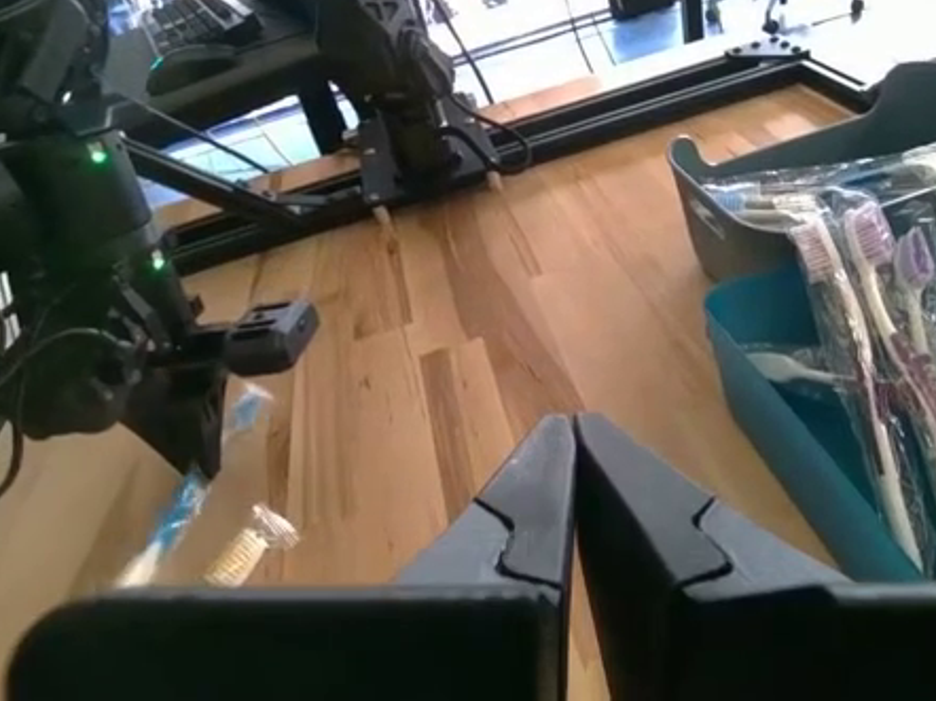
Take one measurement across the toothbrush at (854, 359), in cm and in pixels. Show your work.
Physical size ≈ 15.8 cm
Edge pixels: (808, 220), (923, 564)
Size in pixels = √((923 − 808)² + (564 − 220)²) = 363 px
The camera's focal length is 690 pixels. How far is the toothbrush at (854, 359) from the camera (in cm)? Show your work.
Distance = focal length × physical size / size in pixels = 690 × 15.8 / 363 = 30.0 cm
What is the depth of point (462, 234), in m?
0.572
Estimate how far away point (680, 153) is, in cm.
44.1
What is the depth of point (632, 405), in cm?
38.3
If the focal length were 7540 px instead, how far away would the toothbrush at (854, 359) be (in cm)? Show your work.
Distance = focal length × physical size / size in pixels = 7540 × 15.8 / 363 = 328.2 cm
